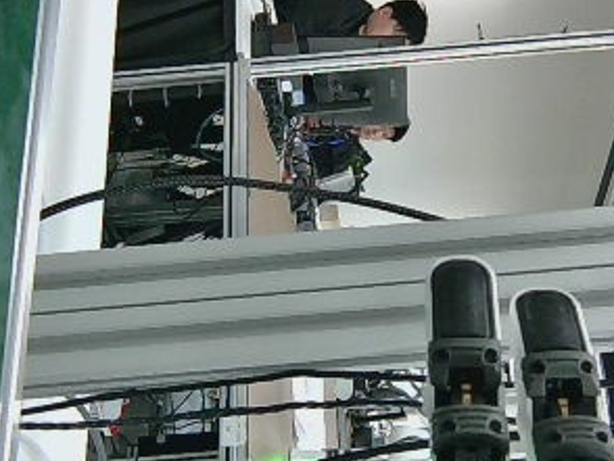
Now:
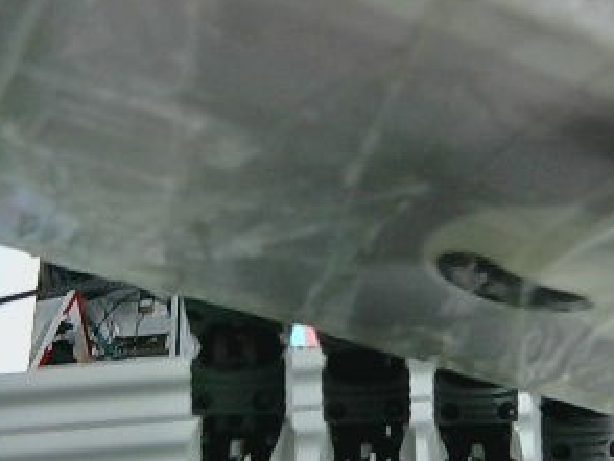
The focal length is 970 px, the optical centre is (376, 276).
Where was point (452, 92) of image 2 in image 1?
out of view
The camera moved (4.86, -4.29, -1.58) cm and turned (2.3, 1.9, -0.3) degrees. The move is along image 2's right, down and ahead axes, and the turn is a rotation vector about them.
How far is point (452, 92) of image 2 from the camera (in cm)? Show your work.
Same point in image 1: out of view, so can't triangulate
Depth by eye ≈ 8.3 cm
